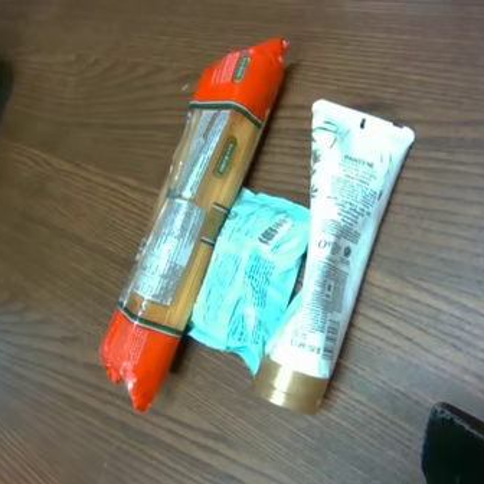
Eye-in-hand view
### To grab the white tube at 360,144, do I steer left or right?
right

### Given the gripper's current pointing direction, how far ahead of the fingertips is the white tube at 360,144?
24.9 cm

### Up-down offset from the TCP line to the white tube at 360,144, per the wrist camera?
up: 0.9 cm

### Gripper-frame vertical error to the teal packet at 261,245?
down: 6.5 cm

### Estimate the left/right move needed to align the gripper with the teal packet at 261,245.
right: 4.8 cm

